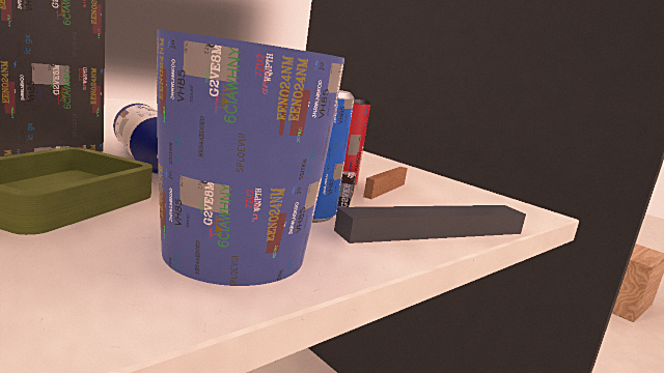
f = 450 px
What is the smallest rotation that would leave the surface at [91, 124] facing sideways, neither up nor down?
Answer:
Roughly 0°.
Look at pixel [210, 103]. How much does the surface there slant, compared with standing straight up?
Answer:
Roughly 2°.
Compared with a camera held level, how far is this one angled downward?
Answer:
Roughly 15°.
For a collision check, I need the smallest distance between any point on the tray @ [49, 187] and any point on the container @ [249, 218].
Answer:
Roughly 7.1 cm.
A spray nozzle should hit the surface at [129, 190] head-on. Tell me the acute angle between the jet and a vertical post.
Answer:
Roughly 90°.
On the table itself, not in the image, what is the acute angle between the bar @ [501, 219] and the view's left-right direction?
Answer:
Roughly 26°.
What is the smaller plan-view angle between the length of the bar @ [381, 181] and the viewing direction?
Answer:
Roughly 27°.
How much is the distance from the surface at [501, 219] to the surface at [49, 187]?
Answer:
Roughly 42.7 cm.
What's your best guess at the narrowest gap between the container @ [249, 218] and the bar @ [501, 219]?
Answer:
Roughly 4.7 cm.
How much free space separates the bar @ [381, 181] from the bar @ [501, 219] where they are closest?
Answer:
Roughly 8.9 cm.
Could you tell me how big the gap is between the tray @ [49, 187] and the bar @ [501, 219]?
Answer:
Roughly 17.6 cm.
